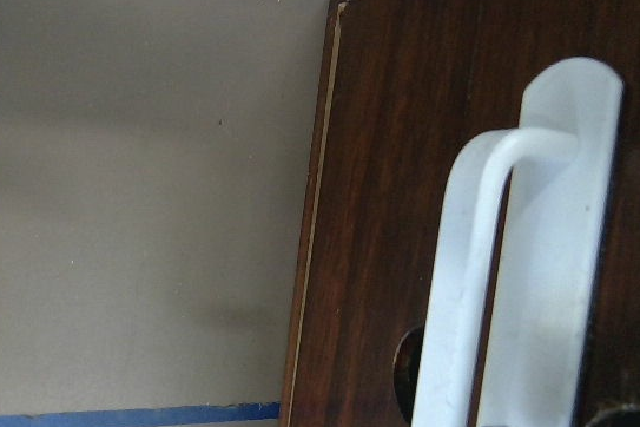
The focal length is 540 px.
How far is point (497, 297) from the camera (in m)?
0.161
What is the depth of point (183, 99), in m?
0.266
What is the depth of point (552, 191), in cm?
14.7
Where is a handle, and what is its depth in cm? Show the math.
Pixel: (555, 153)
Opposite edges: (432, 282), (587, 305)
Size in pixels = sqrt((587 - 432)^2 + (305 - 282)^2) = 157 px
Physical size: about 3.9 cm
Depth = focal length * physical size / size in pixels = 540 * 3.9 / 157 = 13.4 cm
